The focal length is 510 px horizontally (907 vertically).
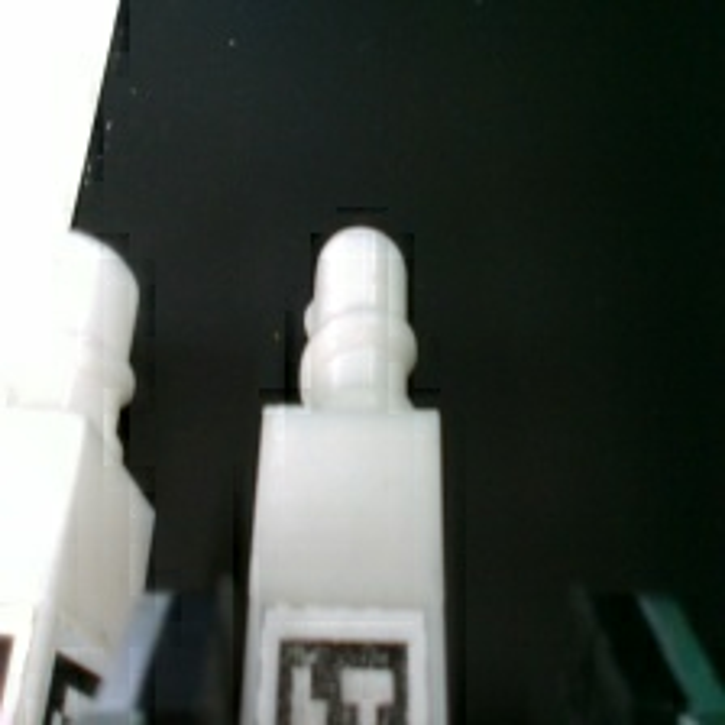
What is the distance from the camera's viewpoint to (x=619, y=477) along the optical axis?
0.376 feet

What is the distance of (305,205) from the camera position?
0.450ft

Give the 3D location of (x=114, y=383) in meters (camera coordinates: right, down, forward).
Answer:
(-0.050, 0.003, 0.102)

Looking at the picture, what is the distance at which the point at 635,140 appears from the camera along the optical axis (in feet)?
0.460

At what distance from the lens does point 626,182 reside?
136 mm

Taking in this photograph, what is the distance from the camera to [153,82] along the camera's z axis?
150mm

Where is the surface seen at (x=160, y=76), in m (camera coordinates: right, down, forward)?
(-0.061, -0.047, 0.151)

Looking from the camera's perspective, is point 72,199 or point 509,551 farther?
point 72,199

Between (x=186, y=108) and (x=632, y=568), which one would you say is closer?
(x=632, y=568)

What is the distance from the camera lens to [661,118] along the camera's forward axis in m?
0.142

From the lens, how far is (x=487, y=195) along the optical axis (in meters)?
0.137

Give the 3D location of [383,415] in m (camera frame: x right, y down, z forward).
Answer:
(0.003, 0.006, 0.085)

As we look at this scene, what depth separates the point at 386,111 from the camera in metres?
0.145

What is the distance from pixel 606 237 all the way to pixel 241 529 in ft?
0.326

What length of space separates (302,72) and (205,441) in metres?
0.069

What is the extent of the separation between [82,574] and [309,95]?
0.306 feet

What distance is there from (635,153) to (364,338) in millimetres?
91

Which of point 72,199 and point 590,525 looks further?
point 72,199

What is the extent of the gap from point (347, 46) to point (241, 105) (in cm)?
3.3

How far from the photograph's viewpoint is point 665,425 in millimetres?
118

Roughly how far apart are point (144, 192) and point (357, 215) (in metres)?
0.058
